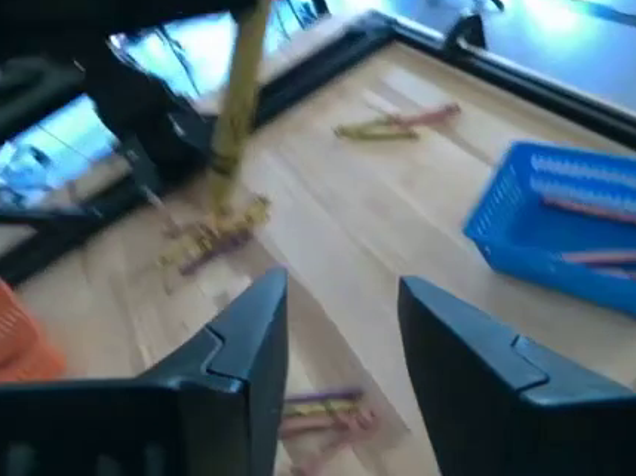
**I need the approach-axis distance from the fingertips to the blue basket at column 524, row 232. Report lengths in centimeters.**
29.7 cm.

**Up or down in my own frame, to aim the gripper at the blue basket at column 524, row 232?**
Down.

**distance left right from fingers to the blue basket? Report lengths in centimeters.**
Right 17.9 cm.

